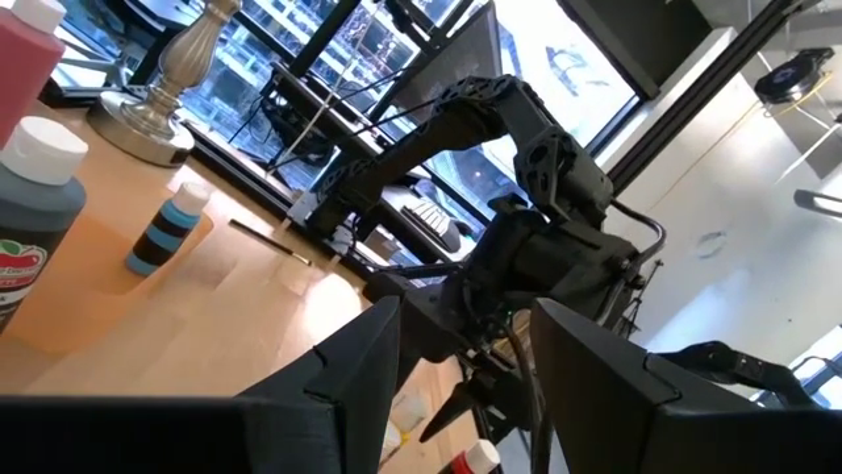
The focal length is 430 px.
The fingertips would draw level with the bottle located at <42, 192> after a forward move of 0.108 meters.
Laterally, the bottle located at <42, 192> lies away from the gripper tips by 0.201 meters to the left.
